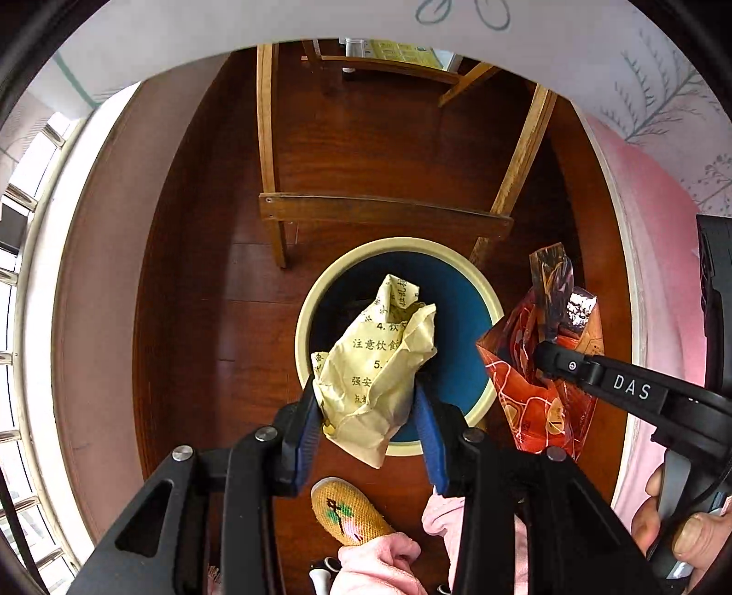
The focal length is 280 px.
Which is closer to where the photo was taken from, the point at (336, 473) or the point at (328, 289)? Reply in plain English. Comparing the point at (336, 473) and the point at (328, 289), the smaller distance from the camera belongs to the point at (328, 289).
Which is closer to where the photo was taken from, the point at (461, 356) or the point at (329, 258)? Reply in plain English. Comparing the point at (461, 356) and the point at (329, 258), the smaller distance from the camera belongs to the point at (461, 356).
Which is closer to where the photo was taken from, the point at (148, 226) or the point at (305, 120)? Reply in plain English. Comparing the point at (148, 226) and the point at (305, 120), the smaller distance from the camera belongs to the point at (148, 226).
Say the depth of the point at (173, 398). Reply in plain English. The point at (173, 398) sits 47.7 centimeters from the camera.
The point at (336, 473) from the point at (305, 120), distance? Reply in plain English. Measured point to point, the point at (336, 473) and the point at (305, 120) are 82.7 centimeters apart.
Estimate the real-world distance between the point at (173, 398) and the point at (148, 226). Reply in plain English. The real-world distance between the point at (173, 398) and the point at (148, 226) is approximately 36.2 centimeters.
